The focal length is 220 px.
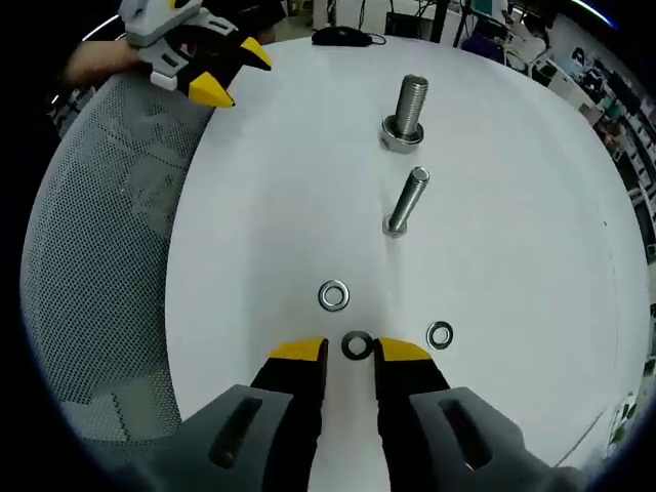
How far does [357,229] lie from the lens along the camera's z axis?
0.492 ft

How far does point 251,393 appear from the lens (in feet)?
0.20

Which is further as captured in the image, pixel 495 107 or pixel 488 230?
pixel 495 107

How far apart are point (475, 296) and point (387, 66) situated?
1.084 ft

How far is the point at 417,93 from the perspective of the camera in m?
0.12

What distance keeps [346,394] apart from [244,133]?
247 mm

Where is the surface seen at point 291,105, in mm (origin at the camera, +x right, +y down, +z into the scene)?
(-55, -158, 201)

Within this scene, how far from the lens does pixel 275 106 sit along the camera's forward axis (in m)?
0.20

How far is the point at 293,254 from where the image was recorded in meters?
0.14

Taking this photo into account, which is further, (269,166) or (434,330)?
(269,166)

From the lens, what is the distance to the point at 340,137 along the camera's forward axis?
18.0 centimetres

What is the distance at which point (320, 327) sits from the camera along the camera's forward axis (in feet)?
0.42

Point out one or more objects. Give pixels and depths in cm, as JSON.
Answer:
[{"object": "washer", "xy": [357, 344], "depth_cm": 12.5}, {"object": "table", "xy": [265, 216], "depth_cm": 15.4}]

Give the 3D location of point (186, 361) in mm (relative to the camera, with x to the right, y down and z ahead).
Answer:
(-119, 90, 117)

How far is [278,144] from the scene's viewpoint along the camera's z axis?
7.06 inches

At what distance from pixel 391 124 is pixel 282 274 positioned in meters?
0.15

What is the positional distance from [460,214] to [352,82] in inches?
8.27

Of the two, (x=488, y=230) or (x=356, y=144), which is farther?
(x=356, y=144)
